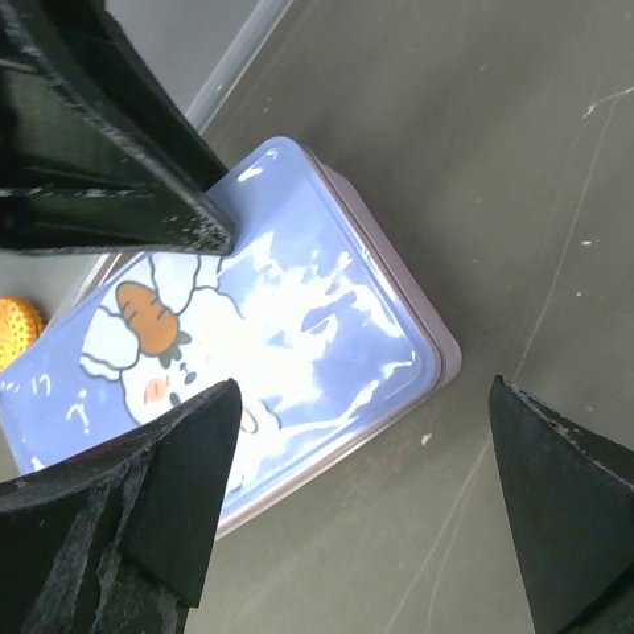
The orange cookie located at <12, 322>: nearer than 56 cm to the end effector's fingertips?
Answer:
yes
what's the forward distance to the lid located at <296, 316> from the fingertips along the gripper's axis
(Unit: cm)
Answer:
4.6 cm.
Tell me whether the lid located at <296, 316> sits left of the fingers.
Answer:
yes
